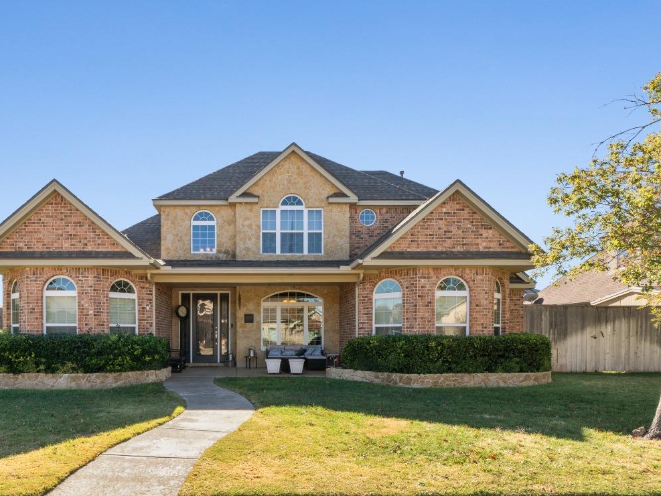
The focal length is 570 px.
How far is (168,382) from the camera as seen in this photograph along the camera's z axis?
1393cm

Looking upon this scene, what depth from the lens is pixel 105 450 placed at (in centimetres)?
715

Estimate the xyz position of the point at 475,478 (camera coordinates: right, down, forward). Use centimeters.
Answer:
(161, 259, 667)

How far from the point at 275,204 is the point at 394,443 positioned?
35.4 ft

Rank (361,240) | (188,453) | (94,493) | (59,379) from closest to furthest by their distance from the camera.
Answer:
1. (94,493)
2. (188,453)
3. (59,379)
4. (361,240)

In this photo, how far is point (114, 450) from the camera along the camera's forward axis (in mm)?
7179

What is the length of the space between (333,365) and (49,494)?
1167cm

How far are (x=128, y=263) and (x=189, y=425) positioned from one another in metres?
6.23

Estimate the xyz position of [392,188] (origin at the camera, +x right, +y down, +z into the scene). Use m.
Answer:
(1.97, -1.96, 19.13)

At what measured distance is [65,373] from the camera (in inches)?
497

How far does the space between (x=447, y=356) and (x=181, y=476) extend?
8.84m

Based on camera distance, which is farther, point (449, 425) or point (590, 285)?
point (590, 285)

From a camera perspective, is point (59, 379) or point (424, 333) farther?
point (424, 333)

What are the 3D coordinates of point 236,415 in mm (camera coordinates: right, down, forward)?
(-1624, 2895, 9768)

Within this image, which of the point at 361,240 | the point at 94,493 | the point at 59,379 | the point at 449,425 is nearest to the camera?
the point at 94,493

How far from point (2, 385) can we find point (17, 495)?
843 centimetres

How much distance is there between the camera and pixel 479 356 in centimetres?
1411

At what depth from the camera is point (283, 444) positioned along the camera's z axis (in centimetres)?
774

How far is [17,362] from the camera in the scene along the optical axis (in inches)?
495

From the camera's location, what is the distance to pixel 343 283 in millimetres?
17366

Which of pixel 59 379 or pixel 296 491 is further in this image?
pixel 59 379

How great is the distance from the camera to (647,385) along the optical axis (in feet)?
49.1

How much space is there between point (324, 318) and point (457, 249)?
5166 millimetres
